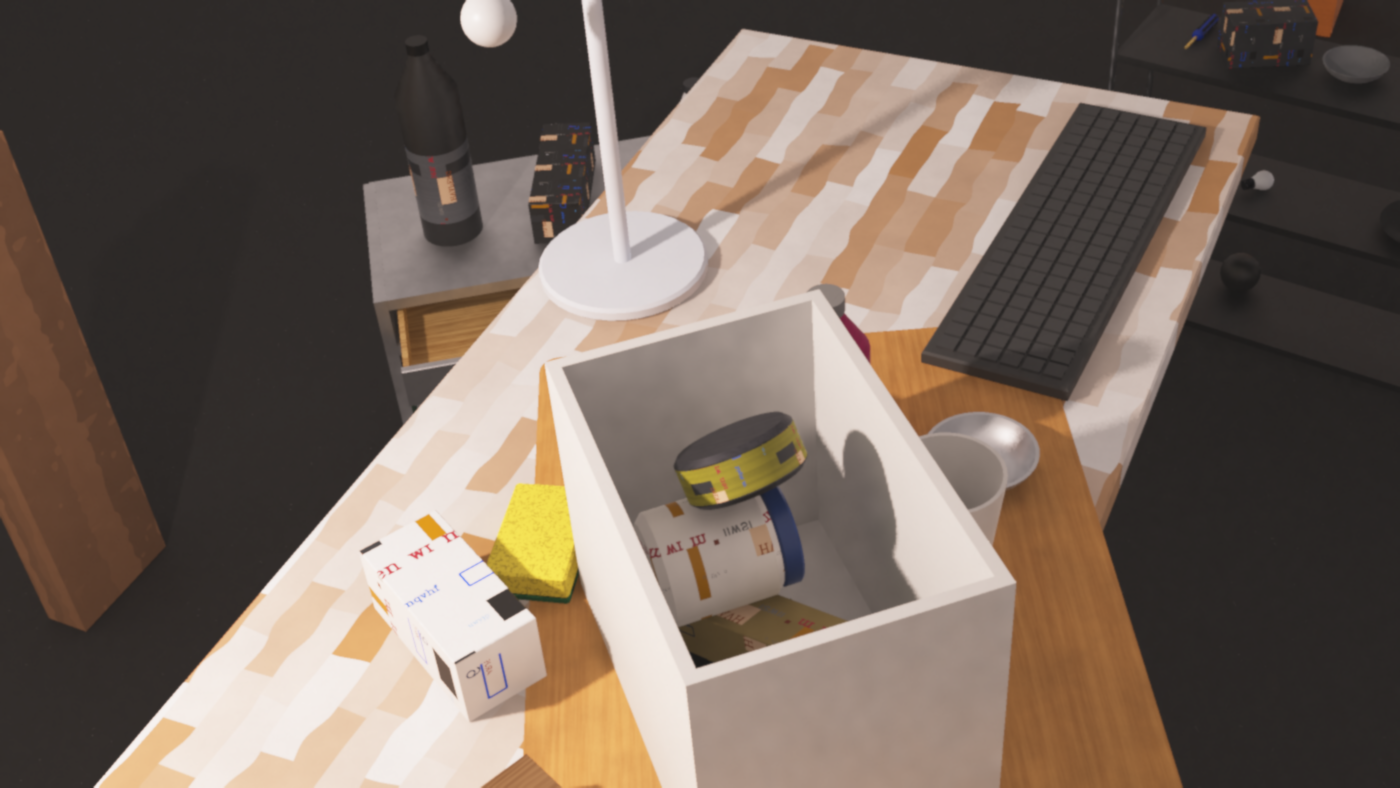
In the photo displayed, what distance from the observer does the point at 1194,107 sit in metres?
1.73

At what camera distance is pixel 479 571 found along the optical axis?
3.995 ft

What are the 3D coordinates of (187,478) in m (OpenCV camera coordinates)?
(-0.834, 0.137, 2.753)

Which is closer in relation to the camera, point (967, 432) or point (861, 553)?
point (861, 553)

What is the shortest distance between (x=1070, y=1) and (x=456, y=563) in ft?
9.45

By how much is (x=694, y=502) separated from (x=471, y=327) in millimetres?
1381

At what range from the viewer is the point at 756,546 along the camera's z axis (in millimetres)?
1119

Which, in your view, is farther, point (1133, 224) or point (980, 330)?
point (1133, 224)

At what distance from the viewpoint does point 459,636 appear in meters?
1.17

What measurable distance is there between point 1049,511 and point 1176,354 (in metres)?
1.60

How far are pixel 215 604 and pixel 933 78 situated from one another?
1.38 m

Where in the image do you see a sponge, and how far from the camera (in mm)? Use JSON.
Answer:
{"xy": [536, 545], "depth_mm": 1283}

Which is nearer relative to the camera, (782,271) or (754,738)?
(754,738)

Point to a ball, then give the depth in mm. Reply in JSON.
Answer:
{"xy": [488, 21], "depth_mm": 1292}

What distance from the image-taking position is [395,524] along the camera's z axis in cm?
135.1

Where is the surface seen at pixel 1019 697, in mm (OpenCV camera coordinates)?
(223, 212, 1180)

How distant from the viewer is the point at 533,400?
1.46 m

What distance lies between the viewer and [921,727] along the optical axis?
1025 millimetres

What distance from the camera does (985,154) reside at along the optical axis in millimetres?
1693
